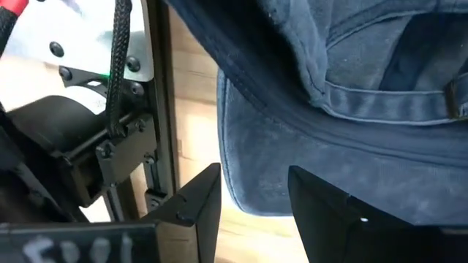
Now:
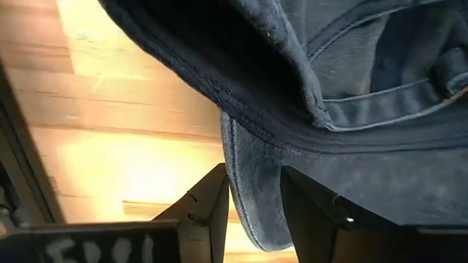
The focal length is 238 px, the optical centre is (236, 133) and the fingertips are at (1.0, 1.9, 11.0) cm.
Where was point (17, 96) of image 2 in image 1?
[174, 73]
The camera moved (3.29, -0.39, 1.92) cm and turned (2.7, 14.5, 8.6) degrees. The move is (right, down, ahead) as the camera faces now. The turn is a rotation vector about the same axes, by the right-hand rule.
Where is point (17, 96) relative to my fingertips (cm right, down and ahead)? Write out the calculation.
Same point in image 1: (174, 73)
Lens distortion: small
With the camera's turn undone = (174, 73) rotated by (-2.7, -14.5, -8.6) degrees = (96, 95)
Disparity in x = 96 - 17 = 79 px
Pixels from centre = 96 - 236 = -140 px
Depth = (focal length * move right - pixels from centre * move ahead) / disparity = (238 * 3.29 - (-140) * 1.92) / 79 = (783.02 - (-268.8)) / 79 = 1051.82 / 79 = 13.3 cm
Right of the camera ~ -12.4 cm
Down from the camera ~ -2.1 cm
From the fingertips = (right, down, depth) - fingertips = (-12.4, -2.1, 13.3) - (1.0, 1.9, 11.0) = (-13.4, -4.0, 2.3) cm
Is that point where the fingertips would close? no
